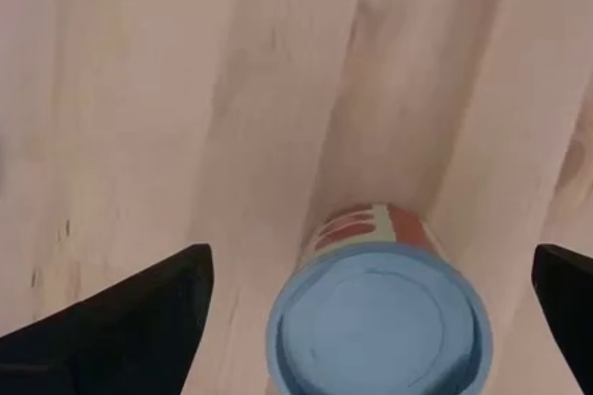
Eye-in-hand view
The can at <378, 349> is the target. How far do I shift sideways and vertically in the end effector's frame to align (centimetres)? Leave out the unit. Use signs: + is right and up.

0.2, -3.5

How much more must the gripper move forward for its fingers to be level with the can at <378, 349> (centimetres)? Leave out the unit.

1.0

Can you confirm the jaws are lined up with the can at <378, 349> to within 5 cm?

Yep

